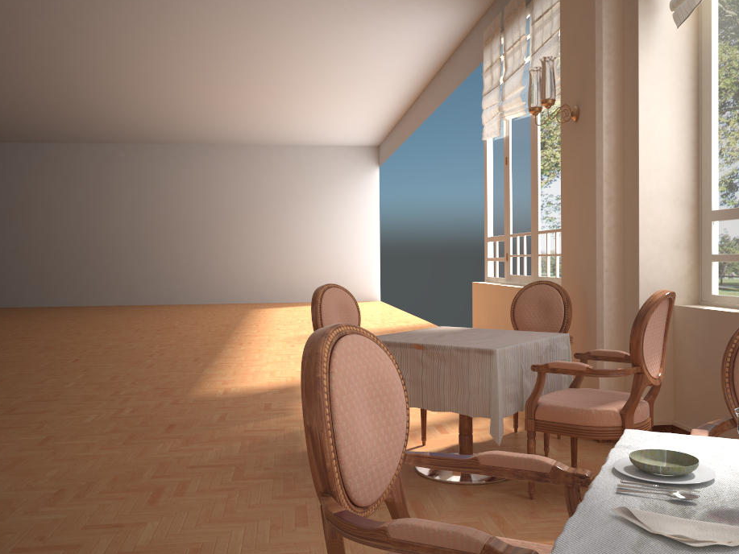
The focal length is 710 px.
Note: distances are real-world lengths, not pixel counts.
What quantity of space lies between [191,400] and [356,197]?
43.4 feet

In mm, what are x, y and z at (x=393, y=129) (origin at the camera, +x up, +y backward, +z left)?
(3282, -15843, -537)

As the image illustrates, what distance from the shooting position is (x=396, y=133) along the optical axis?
1538cm

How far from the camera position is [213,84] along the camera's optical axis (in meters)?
11.9

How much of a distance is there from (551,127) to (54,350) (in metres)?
6.39

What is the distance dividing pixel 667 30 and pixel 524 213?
3.09 meters

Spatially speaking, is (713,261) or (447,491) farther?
(713,261)

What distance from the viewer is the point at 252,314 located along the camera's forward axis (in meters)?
14.3

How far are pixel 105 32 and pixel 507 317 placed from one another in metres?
6.26

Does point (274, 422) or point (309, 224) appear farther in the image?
point (309, 224)

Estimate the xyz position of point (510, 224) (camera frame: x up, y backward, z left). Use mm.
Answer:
(542, -7316, -1447)

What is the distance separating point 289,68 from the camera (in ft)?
35.8

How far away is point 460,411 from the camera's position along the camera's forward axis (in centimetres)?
319

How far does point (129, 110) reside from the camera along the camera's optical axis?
13.8 metres

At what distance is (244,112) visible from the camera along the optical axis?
14079 mm

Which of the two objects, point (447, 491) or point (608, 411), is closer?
point (608, 411)

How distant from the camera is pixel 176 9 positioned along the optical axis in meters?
8.30

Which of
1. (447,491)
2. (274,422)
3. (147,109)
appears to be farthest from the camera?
(147,109)

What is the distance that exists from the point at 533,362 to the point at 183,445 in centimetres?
210

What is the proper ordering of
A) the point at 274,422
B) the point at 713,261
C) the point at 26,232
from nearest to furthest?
the point at 713,261
the point at 274,422
the point at 26,232

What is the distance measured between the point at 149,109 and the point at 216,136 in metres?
3.13

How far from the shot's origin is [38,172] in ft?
57.3

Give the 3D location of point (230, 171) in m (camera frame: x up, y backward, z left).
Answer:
(2.64, -17.98, 3.48)
